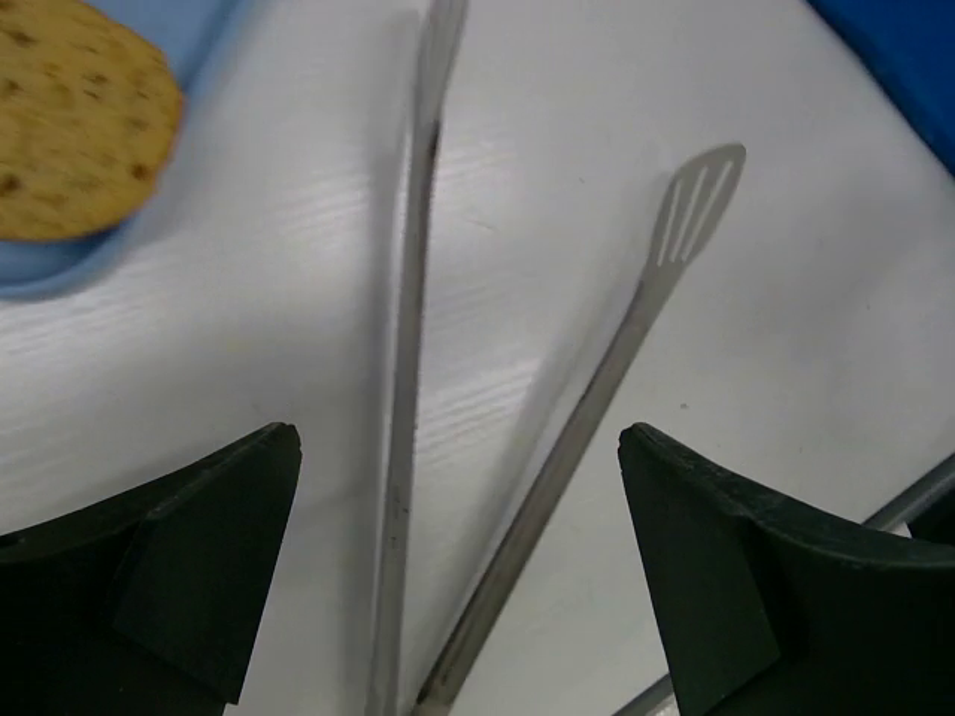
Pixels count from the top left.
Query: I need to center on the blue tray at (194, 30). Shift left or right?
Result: Left.
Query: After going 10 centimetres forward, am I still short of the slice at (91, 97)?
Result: No.
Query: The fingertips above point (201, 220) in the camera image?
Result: No.
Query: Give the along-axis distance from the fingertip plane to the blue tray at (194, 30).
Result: About 10.3 centimetres.
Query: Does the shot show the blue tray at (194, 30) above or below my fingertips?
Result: Above.
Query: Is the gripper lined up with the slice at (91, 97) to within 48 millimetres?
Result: No.
